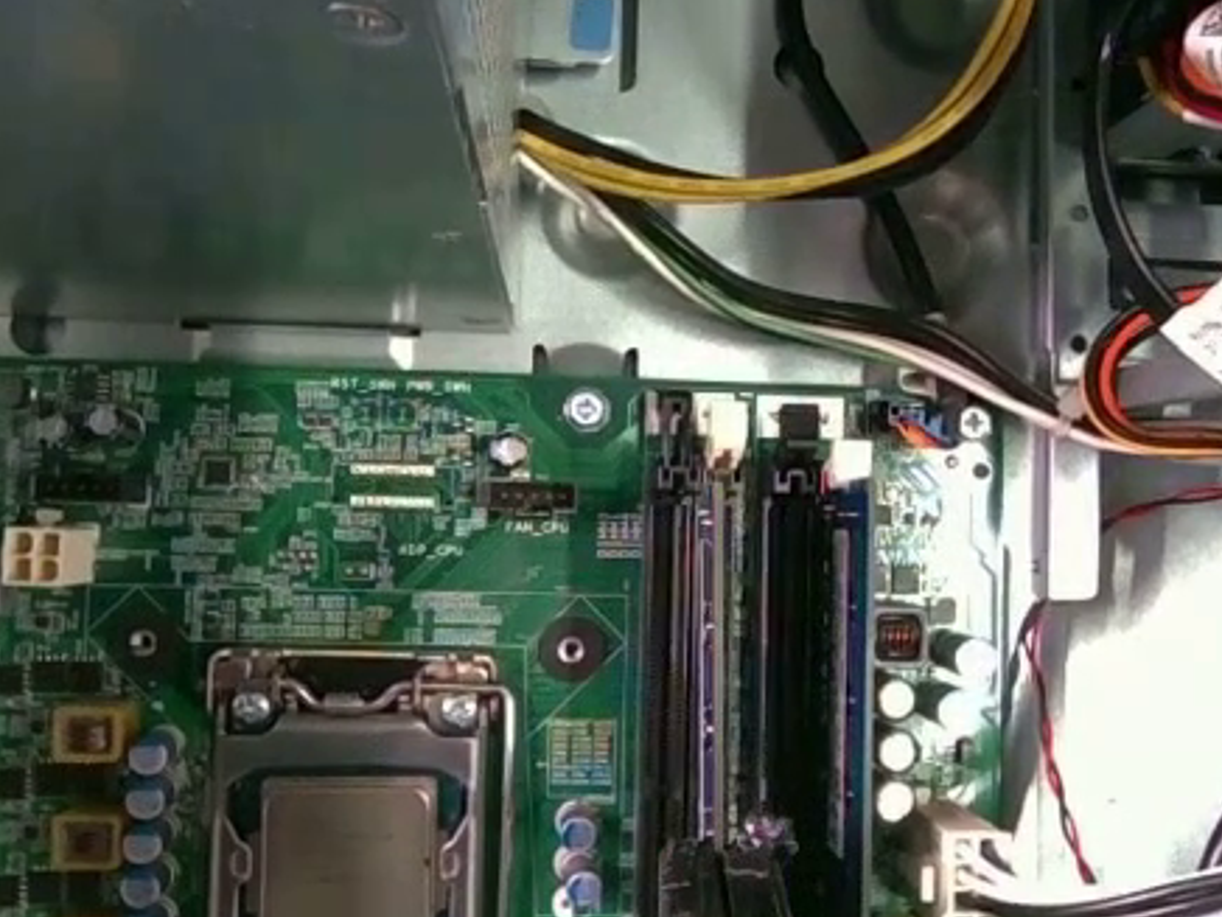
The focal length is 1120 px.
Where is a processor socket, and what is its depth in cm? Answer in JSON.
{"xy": [351, 845], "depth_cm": 19.0}
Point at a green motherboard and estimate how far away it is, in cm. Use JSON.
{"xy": [180, 494], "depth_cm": 19.6}
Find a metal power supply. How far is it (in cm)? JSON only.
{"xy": [93, 77], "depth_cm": 8.6}
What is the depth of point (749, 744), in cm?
19.7
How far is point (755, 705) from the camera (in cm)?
19.5
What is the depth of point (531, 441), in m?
0.202
